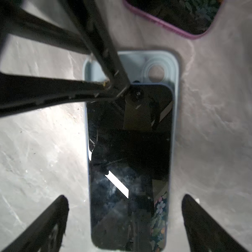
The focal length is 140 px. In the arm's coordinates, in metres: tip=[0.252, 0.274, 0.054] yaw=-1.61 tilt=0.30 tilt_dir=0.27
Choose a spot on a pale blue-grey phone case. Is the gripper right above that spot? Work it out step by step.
Pale blue-grey phone case: pixel (160, 65)
Going straight down, the gripper lands at: (124, 169)
Error right in the picture ~ 0.030 m
Error up in the picture ~ 0.089 m
Picture right, in the arm's axes = (cos(yaw), sin(yaw)) = (cos(-1.61), sin(-1.61)) = (-0.039, -0.999)
Picture up, in the arm's axes = (-sin(yaw), cos(yaw)) = (0.999, -0.039)
Move = error right * picture right + error up * picture up = 0.030 * (-0.039, -0.999) + 0.089 * (0.999, -0.039) = (0.088, -0.033) m
Target = tip + move = (0.252, 0.274) + (0.088, -0.033) = (0.340, 0.241) m
Length of the move = sqrt(0.088**2 + (-0.033)**2) = 0.094 m
Lined up (within 0.02 m)? 0.094 >= 0.02, so no
